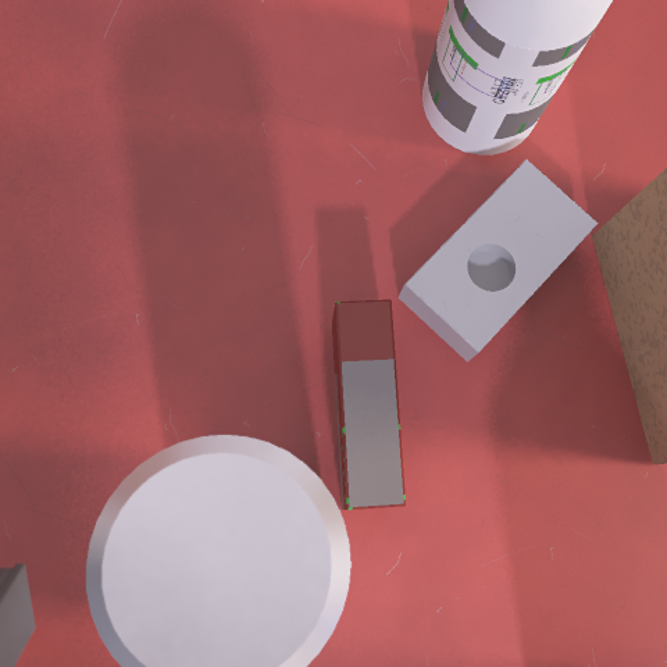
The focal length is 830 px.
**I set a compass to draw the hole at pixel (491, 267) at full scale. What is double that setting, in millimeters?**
18 mm

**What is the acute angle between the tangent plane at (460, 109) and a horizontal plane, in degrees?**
90°

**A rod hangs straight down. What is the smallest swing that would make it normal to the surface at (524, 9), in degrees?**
67°

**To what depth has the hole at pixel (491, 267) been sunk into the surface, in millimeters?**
10 mm

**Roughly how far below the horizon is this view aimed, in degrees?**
78°

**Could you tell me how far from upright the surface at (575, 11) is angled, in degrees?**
23°

